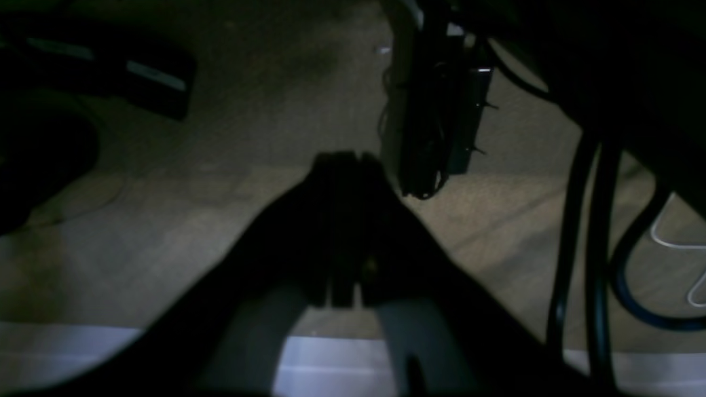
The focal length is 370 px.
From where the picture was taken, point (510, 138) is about 67.0 cm away.
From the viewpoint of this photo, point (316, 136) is 65.3 cm away.
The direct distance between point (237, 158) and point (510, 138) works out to 49.6 cm.
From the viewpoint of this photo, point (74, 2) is 52.5 cm away.
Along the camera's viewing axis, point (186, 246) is 82.0 cm out.
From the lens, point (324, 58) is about 57.2 cm away.
